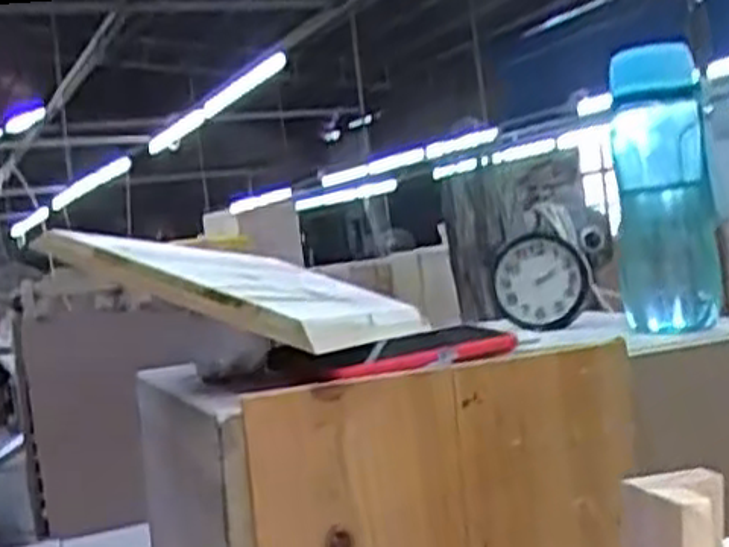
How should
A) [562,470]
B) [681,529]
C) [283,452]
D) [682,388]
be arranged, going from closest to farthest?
[681,529], [283,452], [562,470], [682,388]

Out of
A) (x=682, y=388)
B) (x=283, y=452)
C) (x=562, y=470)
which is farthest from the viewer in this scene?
(x=682, y=388)

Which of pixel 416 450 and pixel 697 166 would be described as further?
pixel 697 166

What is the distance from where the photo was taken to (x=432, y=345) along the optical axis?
2.519 ft

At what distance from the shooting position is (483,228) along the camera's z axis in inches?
79.49

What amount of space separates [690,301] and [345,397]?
0.33 m

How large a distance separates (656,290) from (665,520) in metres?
0.58

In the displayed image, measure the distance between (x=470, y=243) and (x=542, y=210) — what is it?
0.18 m

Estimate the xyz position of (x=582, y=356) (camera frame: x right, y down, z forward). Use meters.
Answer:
(0.153, 0.058, 0.690)

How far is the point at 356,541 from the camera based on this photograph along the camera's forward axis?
633 mm

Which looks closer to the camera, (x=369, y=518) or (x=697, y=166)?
(x=369, y=518)

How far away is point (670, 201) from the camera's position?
785 mm

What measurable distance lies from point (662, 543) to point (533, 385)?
0.43 m

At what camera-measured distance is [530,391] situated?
2.198 ft

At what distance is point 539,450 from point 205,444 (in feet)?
0.74

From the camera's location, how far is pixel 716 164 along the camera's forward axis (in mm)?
807

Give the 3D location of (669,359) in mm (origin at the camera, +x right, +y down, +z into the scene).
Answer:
(226, 64, 732)

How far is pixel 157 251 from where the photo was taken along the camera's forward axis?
768 mm

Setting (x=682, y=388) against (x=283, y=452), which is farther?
(x=682, y=388)

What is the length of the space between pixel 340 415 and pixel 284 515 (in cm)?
7.2

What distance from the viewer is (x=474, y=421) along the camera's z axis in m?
0.66

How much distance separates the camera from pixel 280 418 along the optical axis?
1.981 feet

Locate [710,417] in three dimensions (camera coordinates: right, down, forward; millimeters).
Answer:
(264, 110, 754)
